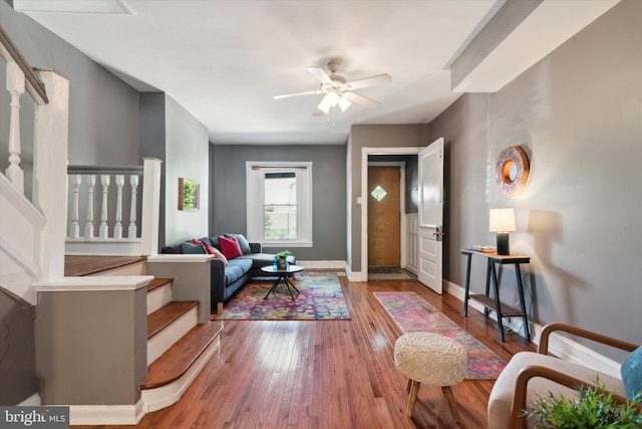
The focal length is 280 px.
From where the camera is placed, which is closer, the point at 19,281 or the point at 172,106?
the point at 19,281

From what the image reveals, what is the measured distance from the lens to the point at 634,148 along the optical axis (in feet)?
5.97

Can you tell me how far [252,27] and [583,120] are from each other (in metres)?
2.73

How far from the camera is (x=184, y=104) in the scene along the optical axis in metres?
4.18

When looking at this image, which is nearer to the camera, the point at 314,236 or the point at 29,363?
the point at 29,363

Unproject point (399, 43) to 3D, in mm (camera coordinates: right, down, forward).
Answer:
(729, -1579, 2635)

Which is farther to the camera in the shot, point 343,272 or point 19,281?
point 343,272

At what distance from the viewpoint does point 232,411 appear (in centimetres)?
174

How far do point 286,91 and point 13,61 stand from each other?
2642mm

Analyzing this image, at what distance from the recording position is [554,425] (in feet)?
2.82

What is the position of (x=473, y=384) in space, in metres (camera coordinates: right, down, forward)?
(1.09, 1.20, 2.02)

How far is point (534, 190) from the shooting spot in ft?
8.75

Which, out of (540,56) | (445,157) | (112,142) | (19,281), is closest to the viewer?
(19,281)

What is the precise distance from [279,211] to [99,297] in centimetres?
494

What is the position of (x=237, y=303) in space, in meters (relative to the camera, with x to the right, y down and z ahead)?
(-1.13, 1.20, 3.84)

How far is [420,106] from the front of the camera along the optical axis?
4.26 meters

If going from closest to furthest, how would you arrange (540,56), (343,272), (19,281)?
1. (19,281)
2. (540,56)
3. (343,272)

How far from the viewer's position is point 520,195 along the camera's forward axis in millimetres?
2838

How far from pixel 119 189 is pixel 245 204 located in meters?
3.62

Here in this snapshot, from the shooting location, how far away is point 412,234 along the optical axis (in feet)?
20.3

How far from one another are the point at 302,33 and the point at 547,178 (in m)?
2.51

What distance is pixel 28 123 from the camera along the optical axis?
2.34m

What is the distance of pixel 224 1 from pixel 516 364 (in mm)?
2963
